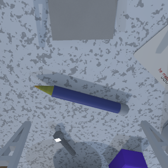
From the tile at <82, 19> to the bolt at <60, 137> it is 148mm.
From the block at <128, 160> to the marker at <85, 99> it is 129mm.
From the point at <126, 53> to the point at <147, 150> it is 174mm.
From the point at <153, 33> to the point at <103, 25> it is 45mm.
From the point at <76, 99> to the point at <155, 12> it is 103mm.
From the camera's viewpoint, the farther of the point at <153, 33> and the block at <128, 160> is the block at <128, 160>.
Comparing the point at <92, 154> and the tile at <82, 19>, the more distant object is the point at <92, 154>.
The depth of the point at <147, 150> is 231mm.
